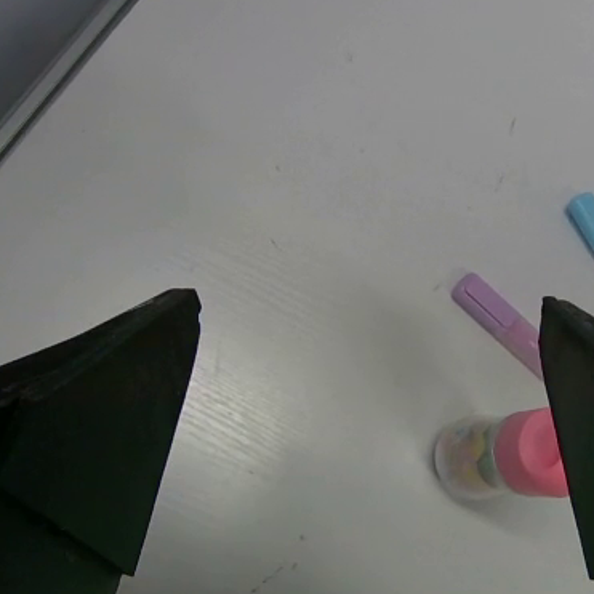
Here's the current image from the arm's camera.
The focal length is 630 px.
How far forward of the tool tip is the purple highlighter, along the tool axis? Answer: 158 mm.
How far does the hand have to reach forward to get level with the pink bottle at [489, 457]? Answer: 36 mm.
am i left of the pink bottle at [489, 457]
True or false? Answer: True.
For alignment with the purple highlighter, would you move the gripper left or right? Answer: Right.
